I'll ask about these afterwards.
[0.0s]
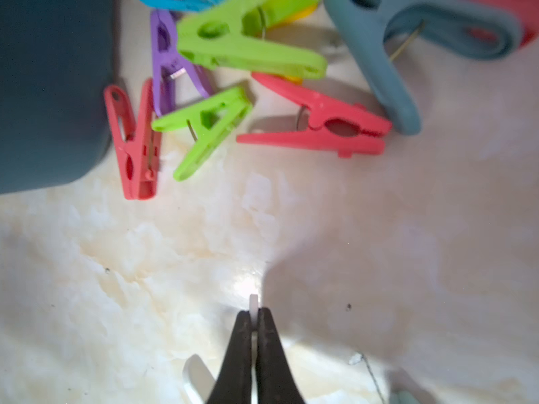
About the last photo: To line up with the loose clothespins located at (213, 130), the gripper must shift left.
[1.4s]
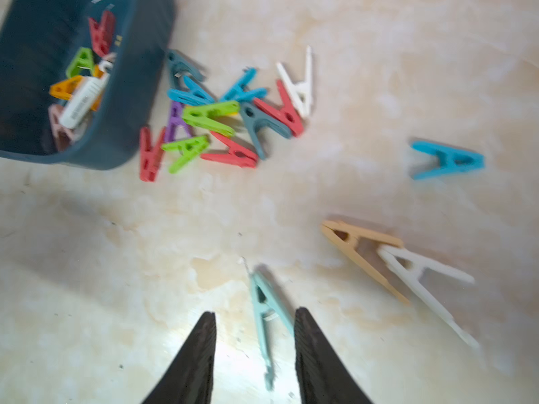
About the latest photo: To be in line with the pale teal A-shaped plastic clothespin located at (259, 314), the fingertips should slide 1 millimetre right.
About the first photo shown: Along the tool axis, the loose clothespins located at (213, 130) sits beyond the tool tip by 40 millimetres.
